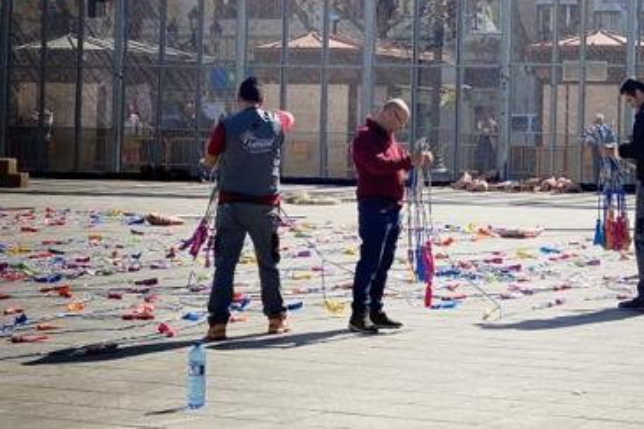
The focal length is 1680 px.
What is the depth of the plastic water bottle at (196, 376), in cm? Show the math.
Edges: (197, 343), (196, 409)
Actual size ≈ 34.2 cm
Apparent size = √((197 - 196)² + (409 - 343)²) = 66 px
Distance = focal length · actual size / apparent size = 1680 · 34.2 / 66 = 870.5 cm
